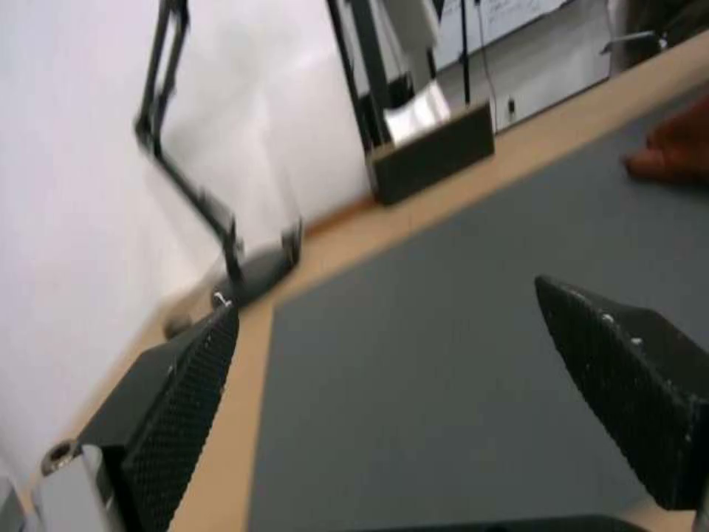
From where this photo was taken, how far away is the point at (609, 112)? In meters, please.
0.592 m.
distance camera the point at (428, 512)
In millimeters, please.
190 mm.
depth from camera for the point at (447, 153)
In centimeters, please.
61.8 cm.
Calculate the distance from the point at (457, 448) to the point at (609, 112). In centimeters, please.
59.2 cm.
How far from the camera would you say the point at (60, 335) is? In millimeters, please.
755 mm.
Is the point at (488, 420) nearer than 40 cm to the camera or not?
Yes.
